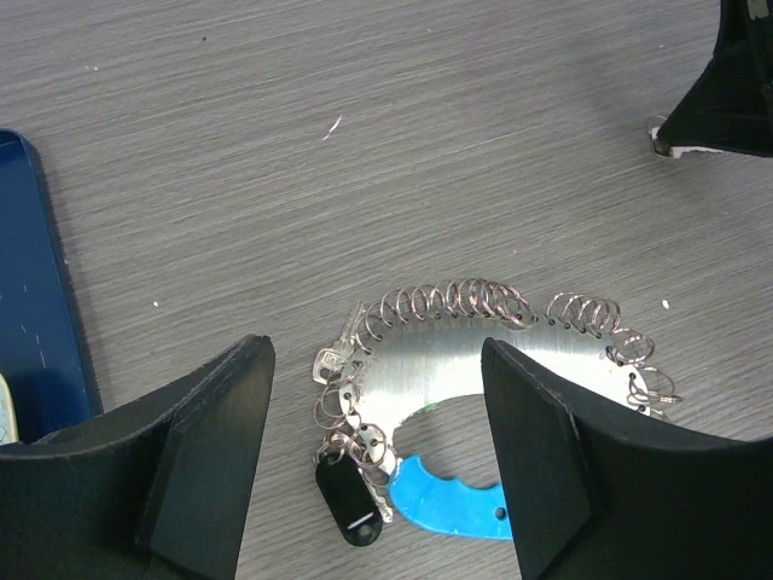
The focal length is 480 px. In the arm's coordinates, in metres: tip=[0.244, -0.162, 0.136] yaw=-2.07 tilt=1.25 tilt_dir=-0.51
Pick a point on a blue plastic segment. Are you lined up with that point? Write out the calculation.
Blue plastic segment: pixel (441, 506)
Spot straight below the gripper: (373, 405)
Gap right in the image: about 0.034 m
Gap up in the image: about -0.051 m
Image right, in the arm's axes = (cos(yaw), sin(yaw)) = (cos(-2.07), sin(-2.07)) = (-0.479, -0.878)
Image up, in the arm's axes = (-sin(yaw), cos(yaw)) = (0.878, -0.479)
Move = gap right * image right + gap up * image up = 0.034 * (-0.479, -0.878) + (-0.051) * (0.878, -0.479) = (-0.061, -0.005) m
Goal = tip + move = (0.244, -0.162) + (-0.061, -0.005) = (0.183, -0.167) m
Length of the move = sqrt((-0.061)^2 + (-0.005)^2) = 0.061 m
Lined up (within 0.02 m)? 0.061 >= 0.02, so no
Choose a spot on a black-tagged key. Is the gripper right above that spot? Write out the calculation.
Black-tagged key: pixel (355, 512)
Spot straight below the gripper: (373, 405)
Gap right in the image: about -0.009 m
Gap up in the image: about -0.054 m
Image right, in the arm's axes = (cos(yaw), sin(yaw)) = (cos(-2.07), sin(-2.07)) = (-0.479, -0.878)
Image up, in the arm's axes = (-sin(yaw), cos(yaw)) = (0.878, -0.479)
Move = gap right * image right + gap up * image up = -0.009 * (-0.479, -0.878) + (-0.054) * (0.878, -0.479) = (-0.043, 0.034) m
Goal = tip + move = (0.244, -0.162) + (-0.043, 0.034) = (0.201, -0.128) m
Length of the move = sqrt((-0.043)^2 + 0.034^2) = 0.055 m
Lined up (within 0.02 m)? 0.055 >= 0.02, so no
